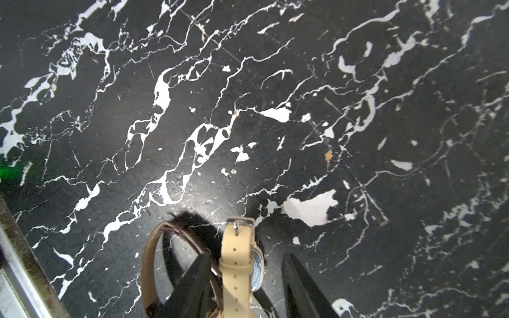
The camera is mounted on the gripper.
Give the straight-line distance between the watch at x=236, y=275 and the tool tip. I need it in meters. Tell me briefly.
The distance separating the watch at x=236, y=275 from the fingertips is 0.009 meters.
